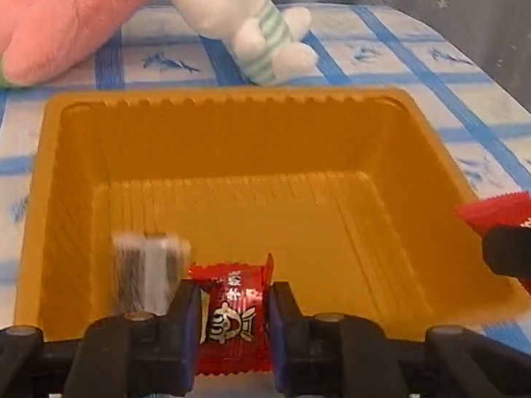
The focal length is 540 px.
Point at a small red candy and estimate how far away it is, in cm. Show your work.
Location: (233, 320)
Endpoints: (231, 263), (237, 374)
Span in the image = √((237 - 231)² + (374 - 263)²) = 111 px
True span ≈ 3.2 cm
Distance = focal length · true span / span in the image = 540 · 3.2 / 111 = 15.6 cm
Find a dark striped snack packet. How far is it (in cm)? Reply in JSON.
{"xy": [143, 276], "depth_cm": 30.4}
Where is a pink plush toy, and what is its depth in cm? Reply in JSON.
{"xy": [63, 8], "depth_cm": 43.9}
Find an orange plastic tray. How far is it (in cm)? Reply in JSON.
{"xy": [404, 131], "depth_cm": 38.8}
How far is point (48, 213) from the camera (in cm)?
28.0
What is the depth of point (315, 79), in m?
0.56
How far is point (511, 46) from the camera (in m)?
1.01
